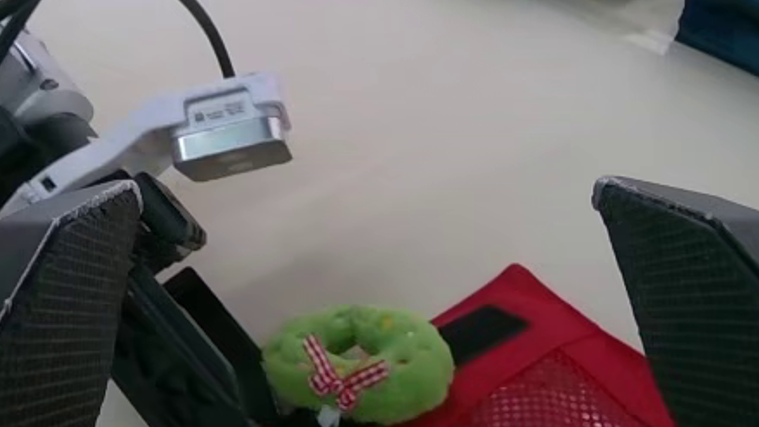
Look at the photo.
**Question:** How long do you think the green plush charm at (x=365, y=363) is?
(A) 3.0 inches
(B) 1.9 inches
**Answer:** A

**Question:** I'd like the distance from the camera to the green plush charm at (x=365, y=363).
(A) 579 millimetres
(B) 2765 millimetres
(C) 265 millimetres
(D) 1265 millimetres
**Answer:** C

